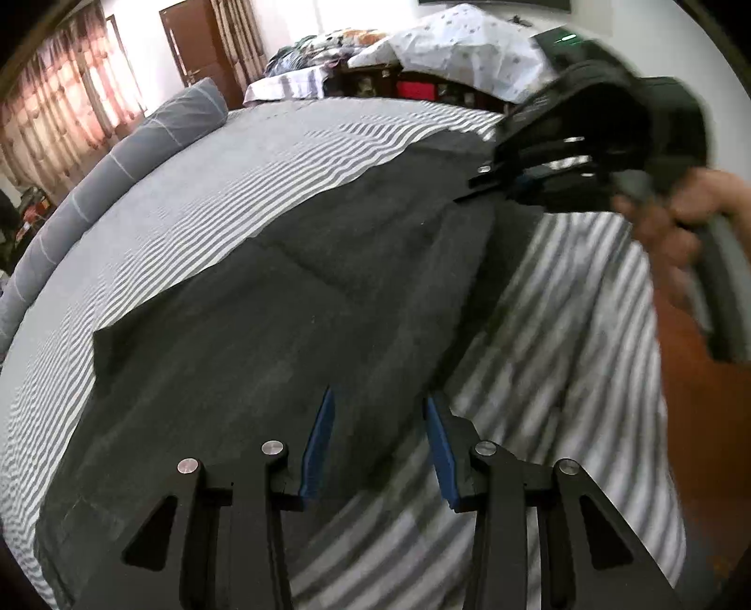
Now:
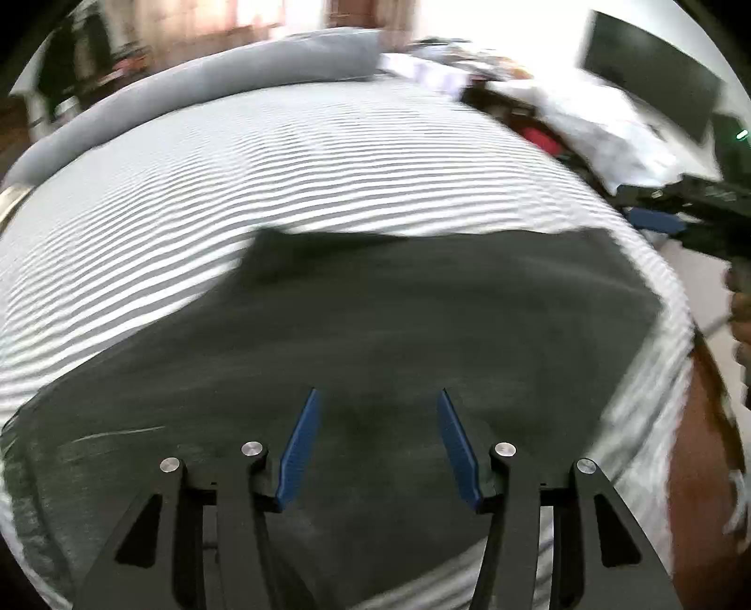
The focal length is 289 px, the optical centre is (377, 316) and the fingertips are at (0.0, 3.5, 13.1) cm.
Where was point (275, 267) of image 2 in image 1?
[108, 360]
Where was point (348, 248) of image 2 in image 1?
[150, 314]
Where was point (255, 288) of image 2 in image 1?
[106, 380]
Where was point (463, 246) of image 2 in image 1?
[244, 250]
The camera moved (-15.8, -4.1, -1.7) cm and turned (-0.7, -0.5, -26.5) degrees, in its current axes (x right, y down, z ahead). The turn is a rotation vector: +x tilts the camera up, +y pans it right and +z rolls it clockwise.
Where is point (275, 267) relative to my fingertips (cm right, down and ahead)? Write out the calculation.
Match in image 1: (108, 360)
Lens distortion: too large to triangulate
Depth ≈ 19.3 cm
Right of the camera ≈ -7.2 cm
Down from the camera ≈ -3.5 cm
From the fingertips = (right, down, depth) - fingertips = (-7.2, -3.5, 19.3) - (0.0, 3.5, 13.1) = (-7.2, -7.0, 6.2) cm
Between the fingers? no
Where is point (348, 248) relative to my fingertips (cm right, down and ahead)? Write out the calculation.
Match in image 1: (150, 314)
Lens distortion: too large to triangulate
Depth ≈ 21.7 cm
Right of the camera = (x - centre x) × depth / focal length = (348 - 377) × 21.7 / 289 = -2.2 cm
Down from the camera = (y - centre y) × depth / focal length = (248 - 316) × 21.7 / 289 = -5.1 cm
From the fingertips = (right, down, depth) - fingertips = (-2.2, -5.1, 21.7) - (0.0, 3.5, 13.1) = (-2.2, -8.6, 8.6) cm
Between the fingers? no
